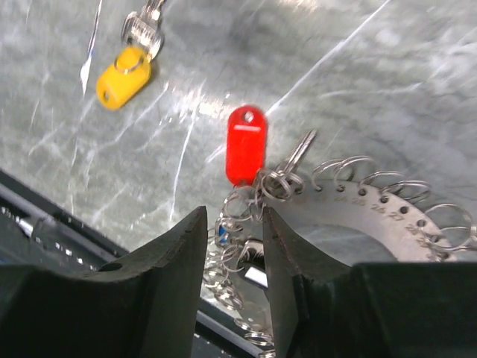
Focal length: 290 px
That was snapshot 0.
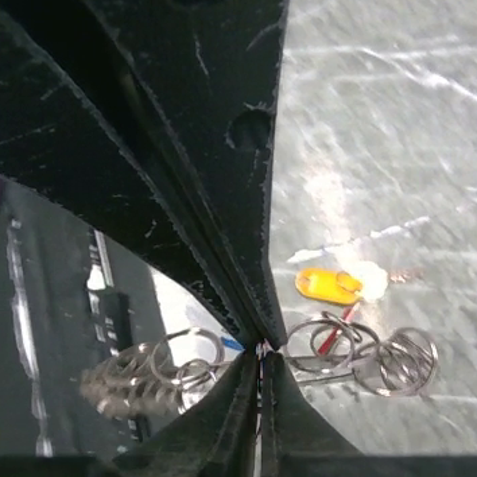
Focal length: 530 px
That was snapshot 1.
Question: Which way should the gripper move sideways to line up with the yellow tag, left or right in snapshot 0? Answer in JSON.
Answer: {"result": "left"}

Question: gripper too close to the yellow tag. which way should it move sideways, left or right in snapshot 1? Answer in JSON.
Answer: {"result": "left"}

